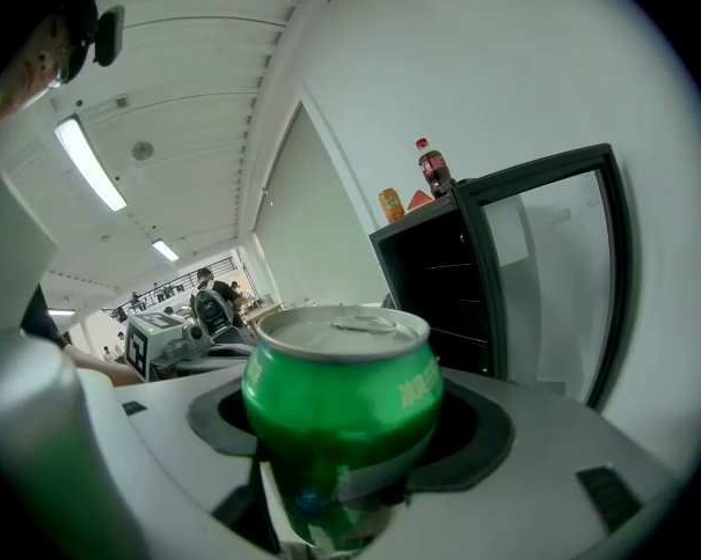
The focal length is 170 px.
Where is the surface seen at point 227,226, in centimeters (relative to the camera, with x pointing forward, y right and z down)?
(336.5, -275.6, -121.4)

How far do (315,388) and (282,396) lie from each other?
0.016 metres

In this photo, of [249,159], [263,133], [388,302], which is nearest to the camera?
[388,302]

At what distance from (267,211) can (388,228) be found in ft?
9.318

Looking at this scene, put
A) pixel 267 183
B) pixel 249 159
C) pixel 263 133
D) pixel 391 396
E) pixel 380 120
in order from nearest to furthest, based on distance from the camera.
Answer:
pixel 391 396, pixel 380 120, pixel 263 133, pixel 249 159, pixel 267 183

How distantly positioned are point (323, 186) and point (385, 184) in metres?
0.763

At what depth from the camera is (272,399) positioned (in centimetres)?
6.2

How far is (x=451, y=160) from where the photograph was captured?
0.575m

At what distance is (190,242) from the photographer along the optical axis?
2.887 meters

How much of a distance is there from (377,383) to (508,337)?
1.177 ft

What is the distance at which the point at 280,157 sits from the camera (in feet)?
5.918

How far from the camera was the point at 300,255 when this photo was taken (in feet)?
7.329

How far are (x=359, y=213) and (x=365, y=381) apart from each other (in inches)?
43.70

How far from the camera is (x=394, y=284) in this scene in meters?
0.610

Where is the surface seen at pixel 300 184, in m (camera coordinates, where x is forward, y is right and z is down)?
(1.668, -0.522, -1.006)

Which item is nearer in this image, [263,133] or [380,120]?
[380,120]

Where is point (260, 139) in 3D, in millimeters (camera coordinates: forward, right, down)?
(1607, -1070, -1677)

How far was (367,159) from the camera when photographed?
2.860 feet

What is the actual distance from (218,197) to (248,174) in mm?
769

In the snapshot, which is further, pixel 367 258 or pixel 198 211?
pixel 198 211

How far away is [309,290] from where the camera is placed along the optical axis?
2.448m

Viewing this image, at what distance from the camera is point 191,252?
3219 mm

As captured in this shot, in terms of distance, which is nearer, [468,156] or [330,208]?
[468,156]
